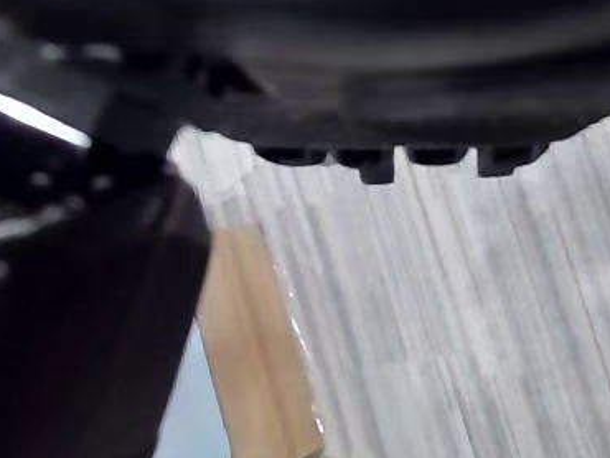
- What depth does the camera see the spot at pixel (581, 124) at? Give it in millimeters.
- 64 mm
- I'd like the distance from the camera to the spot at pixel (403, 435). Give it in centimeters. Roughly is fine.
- 95 cm
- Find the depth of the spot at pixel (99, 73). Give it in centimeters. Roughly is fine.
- 5 cm
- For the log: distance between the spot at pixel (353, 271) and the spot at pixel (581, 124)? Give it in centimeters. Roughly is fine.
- 91 cm
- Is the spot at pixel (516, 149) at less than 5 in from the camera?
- yep
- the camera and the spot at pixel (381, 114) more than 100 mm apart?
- nope
